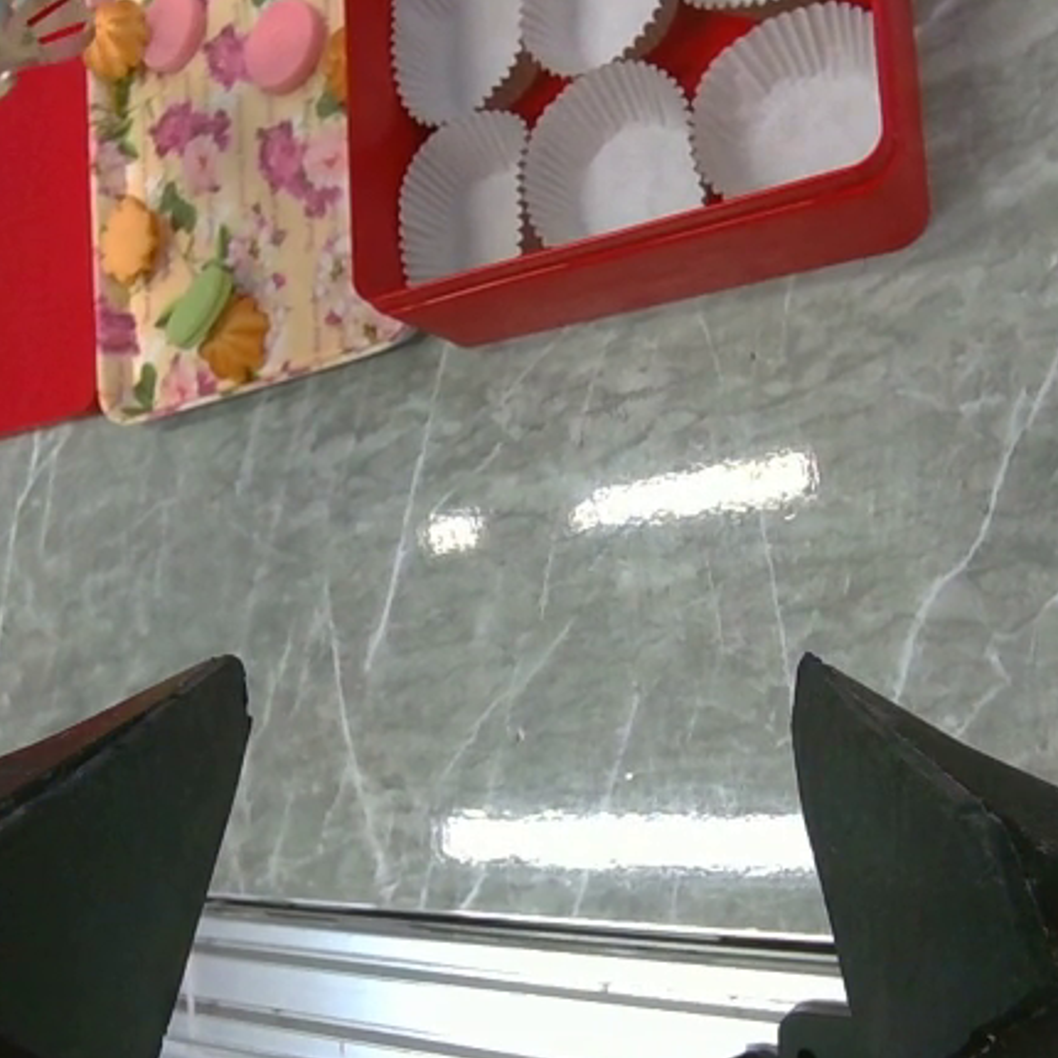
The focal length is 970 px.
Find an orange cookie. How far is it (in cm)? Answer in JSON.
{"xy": [131, 234], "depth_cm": 50.4}
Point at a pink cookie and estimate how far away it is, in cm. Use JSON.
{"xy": [286, 40], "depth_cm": 46.3}
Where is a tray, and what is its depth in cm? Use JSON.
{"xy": [175, 136], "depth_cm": 51.0}
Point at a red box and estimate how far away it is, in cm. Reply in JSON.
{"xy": [864, 210], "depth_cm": 29.7}
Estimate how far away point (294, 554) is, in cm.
46.1
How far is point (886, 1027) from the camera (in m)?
0.10
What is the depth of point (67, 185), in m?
0.56
